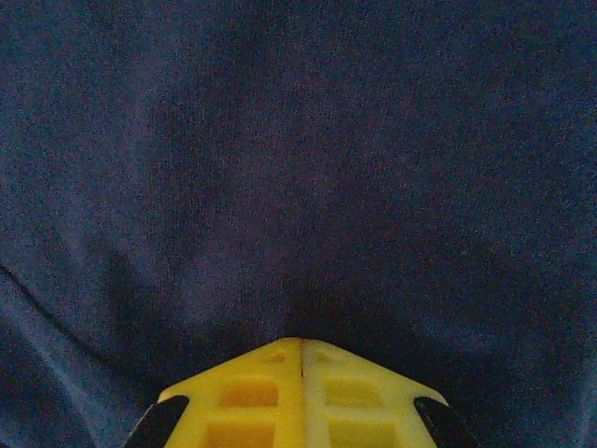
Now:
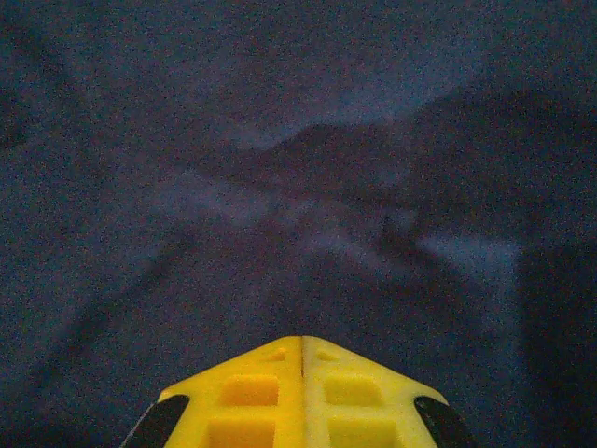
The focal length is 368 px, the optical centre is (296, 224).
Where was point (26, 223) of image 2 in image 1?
out of view
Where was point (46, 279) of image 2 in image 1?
out of view
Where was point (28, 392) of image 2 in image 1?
out of view
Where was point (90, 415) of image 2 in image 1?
out of view
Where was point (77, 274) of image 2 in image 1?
out of view
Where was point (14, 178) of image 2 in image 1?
out of view
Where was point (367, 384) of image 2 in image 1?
on the gripper
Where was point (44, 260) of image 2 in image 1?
out of view
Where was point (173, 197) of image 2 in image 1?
out of view
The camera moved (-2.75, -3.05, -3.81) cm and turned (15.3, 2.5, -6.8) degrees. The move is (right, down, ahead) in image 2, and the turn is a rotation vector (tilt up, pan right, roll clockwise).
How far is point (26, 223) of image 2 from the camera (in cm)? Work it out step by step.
Match in image 1: out of view, so can't triangulate
Estimated depth ≈ 12.8 cm
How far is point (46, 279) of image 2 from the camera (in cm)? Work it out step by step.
Match in image 1: out of view, so can't triangulate
Estimated depth ≈ 12.7 cm
